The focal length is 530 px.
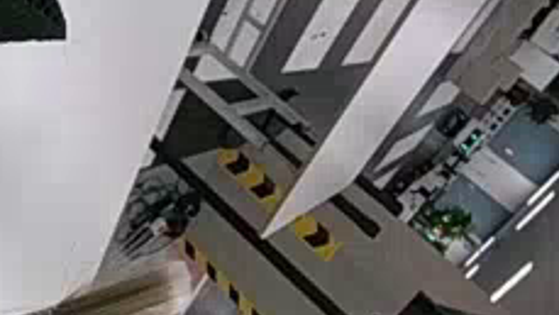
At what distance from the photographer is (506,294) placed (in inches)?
323.46

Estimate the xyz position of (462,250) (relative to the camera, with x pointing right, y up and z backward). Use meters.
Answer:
(4.468, -2.283, -12.893)

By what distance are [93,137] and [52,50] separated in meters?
0.13

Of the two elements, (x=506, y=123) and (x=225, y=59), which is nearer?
(x=225, y=59)

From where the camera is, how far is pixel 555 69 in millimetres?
10117

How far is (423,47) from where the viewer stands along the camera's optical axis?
1.33m

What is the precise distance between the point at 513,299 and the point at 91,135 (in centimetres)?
821.7

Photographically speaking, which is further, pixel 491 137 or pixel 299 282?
pixel 491 137

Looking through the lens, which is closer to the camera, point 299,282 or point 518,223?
point 299,282

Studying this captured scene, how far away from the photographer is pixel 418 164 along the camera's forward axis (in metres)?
10.98

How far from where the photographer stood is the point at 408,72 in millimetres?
1384

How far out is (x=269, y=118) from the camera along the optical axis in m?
2.94

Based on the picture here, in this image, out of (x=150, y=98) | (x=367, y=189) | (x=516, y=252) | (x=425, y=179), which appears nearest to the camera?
(x=150, y=98)

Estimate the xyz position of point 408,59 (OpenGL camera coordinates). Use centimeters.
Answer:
(31.1, 23.3, -130.7)

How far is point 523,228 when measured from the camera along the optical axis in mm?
11389

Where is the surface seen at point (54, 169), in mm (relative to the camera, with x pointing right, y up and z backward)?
(-220, -12, -513)

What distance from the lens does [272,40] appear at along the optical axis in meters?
2.44

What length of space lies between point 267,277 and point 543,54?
8971mm

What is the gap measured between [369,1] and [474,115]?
907.3cm

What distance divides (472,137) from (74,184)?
11.97 metres

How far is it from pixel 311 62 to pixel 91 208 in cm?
240.9

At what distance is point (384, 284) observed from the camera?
2.63 m

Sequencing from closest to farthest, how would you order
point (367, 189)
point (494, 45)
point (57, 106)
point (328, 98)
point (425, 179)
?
point (57, 106) < point (367, 189) < point (328, 98) < point (494, 45) < point (425, 179)
